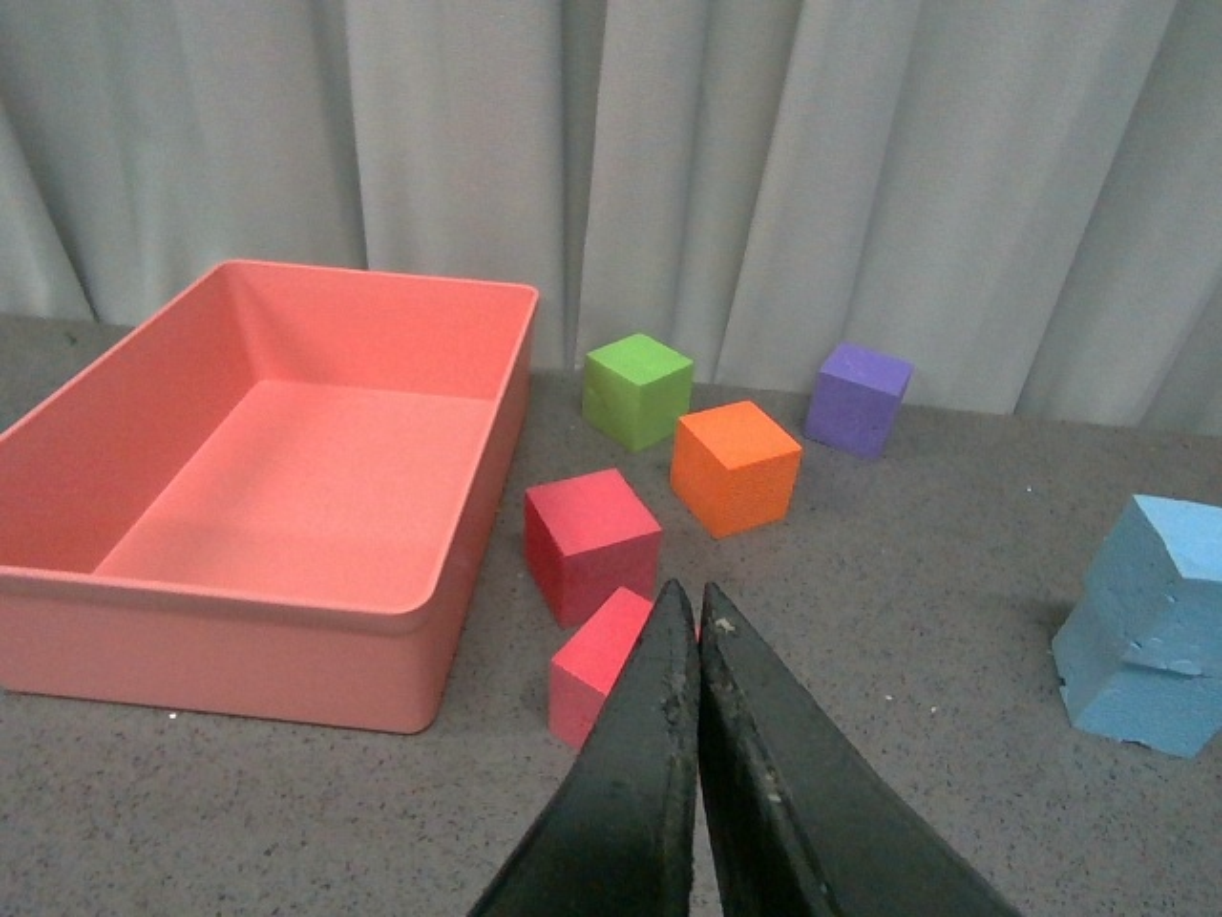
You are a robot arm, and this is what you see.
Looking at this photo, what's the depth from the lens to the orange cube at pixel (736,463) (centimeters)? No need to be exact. ~48 centimeters
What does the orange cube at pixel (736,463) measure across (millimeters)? ~92 millimeters
